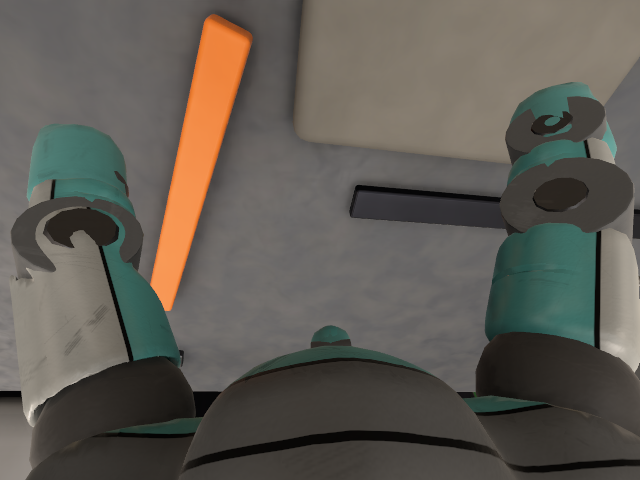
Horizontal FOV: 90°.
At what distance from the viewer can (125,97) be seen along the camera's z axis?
0.25 meters

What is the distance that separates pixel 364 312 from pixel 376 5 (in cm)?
36.9

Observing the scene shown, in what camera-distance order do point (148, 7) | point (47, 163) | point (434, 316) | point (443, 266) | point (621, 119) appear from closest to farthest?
1. point (47, 163)
2. point (148, 7)
3. point (621, 119)
4. point (443, 266)
5. point (434, 316)

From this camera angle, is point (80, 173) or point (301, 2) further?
point (301, 2)

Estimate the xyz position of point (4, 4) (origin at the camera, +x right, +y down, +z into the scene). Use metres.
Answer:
(-0.202, -0.151, 0.204)

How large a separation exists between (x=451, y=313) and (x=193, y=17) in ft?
1.52

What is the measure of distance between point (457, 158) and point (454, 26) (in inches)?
4.76

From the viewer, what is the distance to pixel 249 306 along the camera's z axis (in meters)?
0.44

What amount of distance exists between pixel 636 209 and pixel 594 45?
0.23 metres

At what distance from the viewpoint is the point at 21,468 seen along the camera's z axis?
1100mm

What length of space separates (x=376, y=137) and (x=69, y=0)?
8.73 inches

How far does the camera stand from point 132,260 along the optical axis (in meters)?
0.07

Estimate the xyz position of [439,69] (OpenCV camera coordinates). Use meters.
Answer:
(0.081, -0.116, 0.217)

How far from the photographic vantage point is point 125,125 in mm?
261

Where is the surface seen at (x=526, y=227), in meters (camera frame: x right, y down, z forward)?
(0.044, -0.003, 0.068)

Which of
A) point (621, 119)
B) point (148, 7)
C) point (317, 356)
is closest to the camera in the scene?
point (317, 356)

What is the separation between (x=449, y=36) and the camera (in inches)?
8.04

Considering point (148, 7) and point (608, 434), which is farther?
point (148, 7)

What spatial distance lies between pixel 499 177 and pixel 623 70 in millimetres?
113

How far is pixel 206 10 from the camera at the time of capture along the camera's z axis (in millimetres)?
211

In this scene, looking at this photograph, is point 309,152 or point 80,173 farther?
point 309,152

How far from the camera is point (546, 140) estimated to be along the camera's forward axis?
7.9 cm

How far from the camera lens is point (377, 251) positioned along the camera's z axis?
1.238 ft
